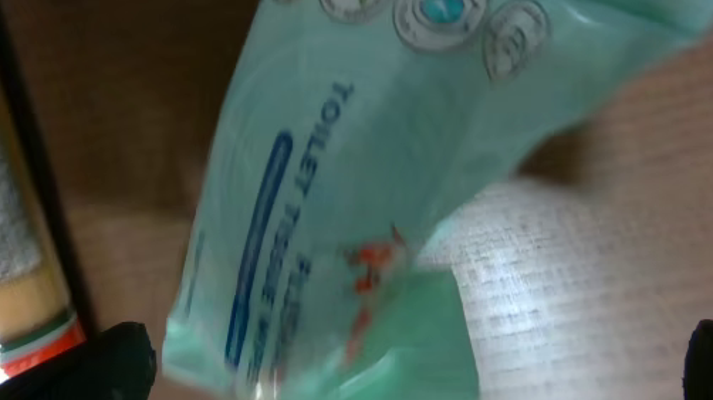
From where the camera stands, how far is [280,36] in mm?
81

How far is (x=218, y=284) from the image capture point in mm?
94

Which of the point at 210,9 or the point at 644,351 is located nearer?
the point at 644,351

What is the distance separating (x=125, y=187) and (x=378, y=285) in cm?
8.4

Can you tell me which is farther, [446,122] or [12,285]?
[12,285]

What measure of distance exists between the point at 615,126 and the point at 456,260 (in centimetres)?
5.6

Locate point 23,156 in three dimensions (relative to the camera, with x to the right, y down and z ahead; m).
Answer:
(-0.083, -0.011, 0.116)

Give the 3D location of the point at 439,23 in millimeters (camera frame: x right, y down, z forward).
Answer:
(13, -27, 68)

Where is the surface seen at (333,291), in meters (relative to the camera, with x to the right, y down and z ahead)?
(-0.004, 0.015, 0.078)

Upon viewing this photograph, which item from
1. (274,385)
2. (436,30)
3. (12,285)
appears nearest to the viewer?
(436,30)

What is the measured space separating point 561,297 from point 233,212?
0.10 m

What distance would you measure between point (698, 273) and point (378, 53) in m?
0.13

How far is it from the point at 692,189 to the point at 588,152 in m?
0.03

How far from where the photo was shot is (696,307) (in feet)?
0.46

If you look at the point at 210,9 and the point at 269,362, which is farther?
the point at 210,9

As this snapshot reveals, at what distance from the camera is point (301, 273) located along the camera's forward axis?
7.7 cm

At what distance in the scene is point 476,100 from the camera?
0.234ft

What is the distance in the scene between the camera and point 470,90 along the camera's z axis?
0.232 ft

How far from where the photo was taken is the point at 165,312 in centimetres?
14.2

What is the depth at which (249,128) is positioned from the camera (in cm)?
8.4

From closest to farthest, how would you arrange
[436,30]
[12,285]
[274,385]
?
[436,30] → [274,385] → [12,285]

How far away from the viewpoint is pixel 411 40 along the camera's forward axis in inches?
2.71
